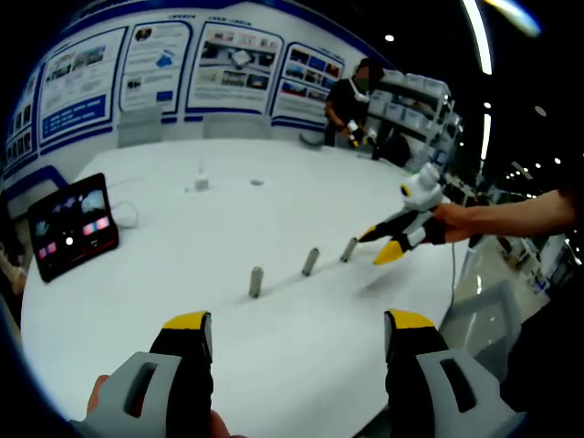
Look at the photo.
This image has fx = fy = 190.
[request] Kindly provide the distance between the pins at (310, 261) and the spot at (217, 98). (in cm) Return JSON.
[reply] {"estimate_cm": 206.2}
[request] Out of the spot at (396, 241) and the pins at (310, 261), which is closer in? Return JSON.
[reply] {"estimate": "spot at (396, 241)"}
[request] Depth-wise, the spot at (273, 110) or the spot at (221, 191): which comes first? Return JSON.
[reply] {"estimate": "spot at (221, 191)"}
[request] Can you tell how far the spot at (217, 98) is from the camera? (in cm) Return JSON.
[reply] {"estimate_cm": 159.6}
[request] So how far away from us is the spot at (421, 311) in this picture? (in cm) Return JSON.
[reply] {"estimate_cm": 29.3}
